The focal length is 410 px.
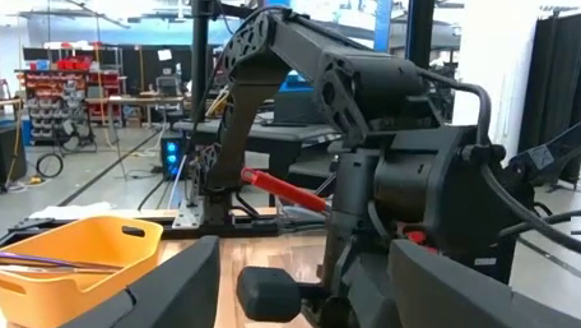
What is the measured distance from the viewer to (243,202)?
80.4 centimetres

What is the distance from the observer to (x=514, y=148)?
147.53 inches

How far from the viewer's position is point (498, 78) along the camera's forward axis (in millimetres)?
3577

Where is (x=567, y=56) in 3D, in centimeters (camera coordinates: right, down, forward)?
(229.6, -88.5, 356.1)

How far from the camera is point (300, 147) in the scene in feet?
3.623

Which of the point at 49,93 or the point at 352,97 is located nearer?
the point at 352,97

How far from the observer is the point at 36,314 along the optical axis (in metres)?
0.453

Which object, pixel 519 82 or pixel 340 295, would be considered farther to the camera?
pixel 519 82

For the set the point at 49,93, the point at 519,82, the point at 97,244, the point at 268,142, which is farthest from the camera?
the point at 49,93

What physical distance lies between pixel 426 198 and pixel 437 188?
0.45 inches

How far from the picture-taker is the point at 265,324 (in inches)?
18.88

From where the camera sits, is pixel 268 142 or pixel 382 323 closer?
pixel 382 323

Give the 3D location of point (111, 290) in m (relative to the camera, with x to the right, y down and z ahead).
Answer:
(-0.224, 0.157, 0.495)

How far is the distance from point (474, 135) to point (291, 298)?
0.542 feet

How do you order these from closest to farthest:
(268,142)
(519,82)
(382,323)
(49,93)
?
(382,323) → (268,142) → (519,82) → (49,93)

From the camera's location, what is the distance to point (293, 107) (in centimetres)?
121.3

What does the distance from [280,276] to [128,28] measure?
5054 millimetres

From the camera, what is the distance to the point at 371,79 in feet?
0.989

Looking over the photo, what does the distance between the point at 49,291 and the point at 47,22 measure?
509.1cm

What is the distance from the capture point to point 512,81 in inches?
140.01

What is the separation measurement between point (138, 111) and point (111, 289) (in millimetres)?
4611

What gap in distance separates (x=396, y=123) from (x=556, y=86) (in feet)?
13.183

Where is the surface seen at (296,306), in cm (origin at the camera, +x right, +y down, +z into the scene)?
(0.4, 10.5, 30.0)
